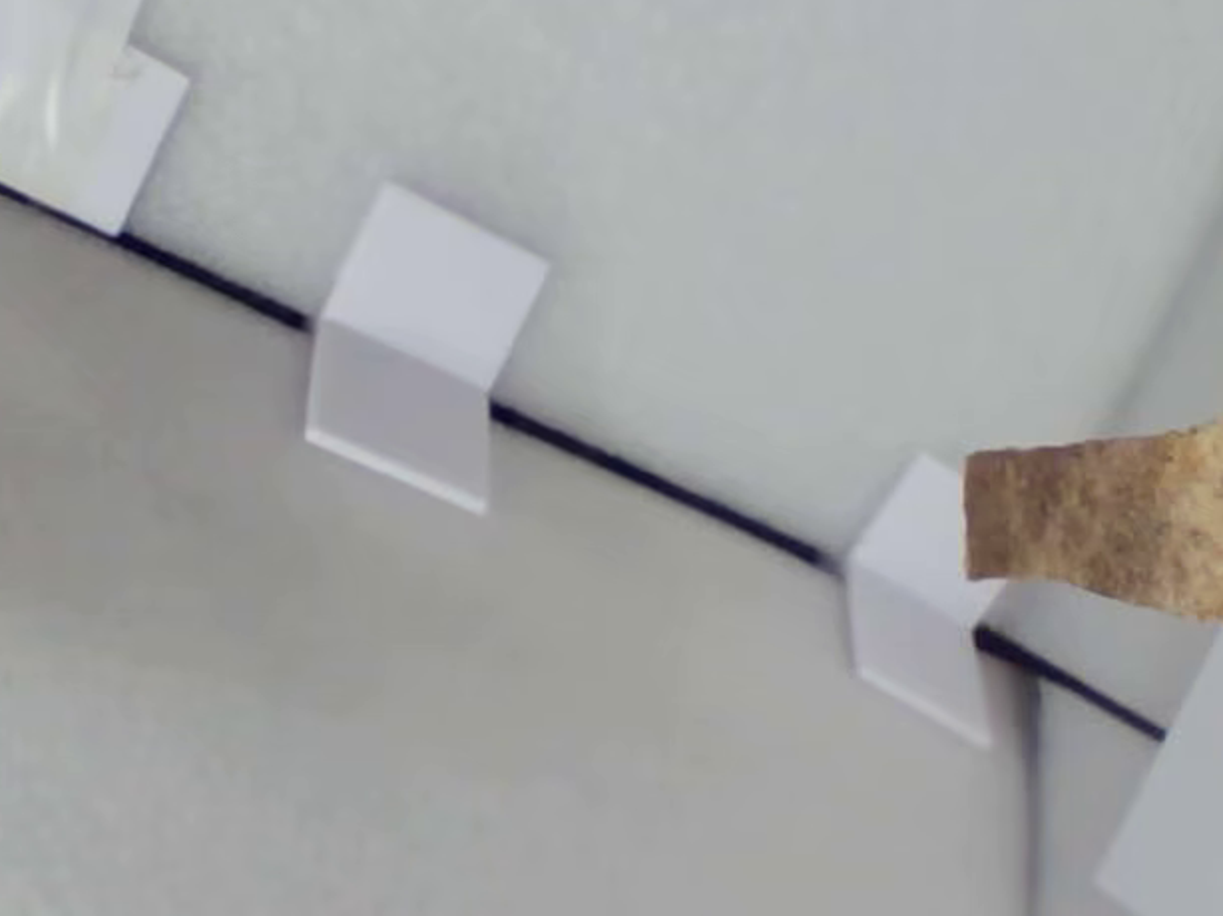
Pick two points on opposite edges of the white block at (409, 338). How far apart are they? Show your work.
Real size ≈ 7.1 cm
Edge pixels: (327, 305), (499, 375)
Apparent size = √((499 − 327)² + (375 − 305)²) = 186 px
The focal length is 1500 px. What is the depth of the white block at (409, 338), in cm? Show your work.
Depth = focal length × real size ÷ apparent size = 1500 × 7.1 ÷ 186 = 57.3 cm
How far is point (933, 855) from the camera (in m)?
0.577
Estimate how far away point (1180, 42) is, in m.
0.612
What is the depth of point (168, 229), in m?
0.516
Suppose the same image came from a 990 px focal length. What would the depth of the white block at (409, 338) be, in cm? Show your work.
Depth = focal length × real size ÷ apparent size = 990 × 7.1 ÷ 186 = 37.8 cm
